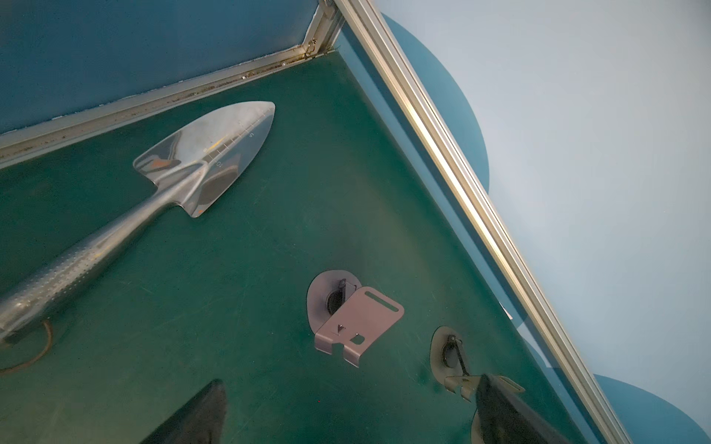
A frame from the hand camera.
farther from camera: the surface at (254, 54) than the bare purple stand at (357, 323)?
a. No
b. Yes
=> b
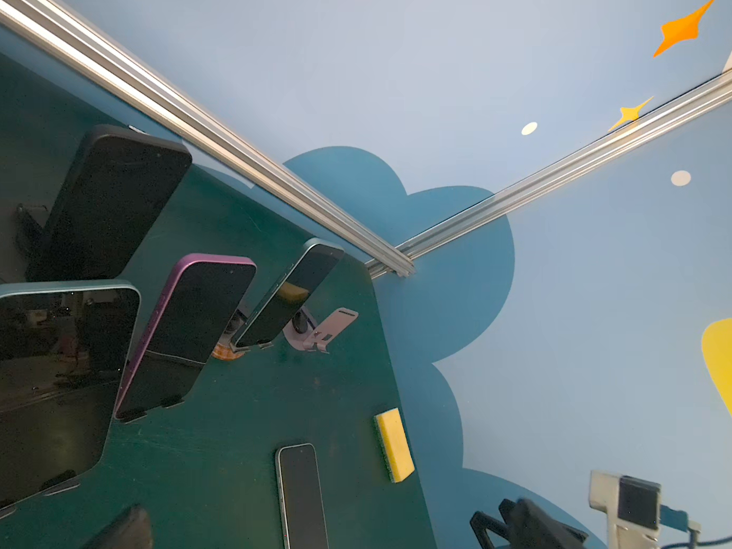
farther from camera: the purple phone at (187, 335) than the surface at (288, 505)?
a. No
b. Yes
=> a
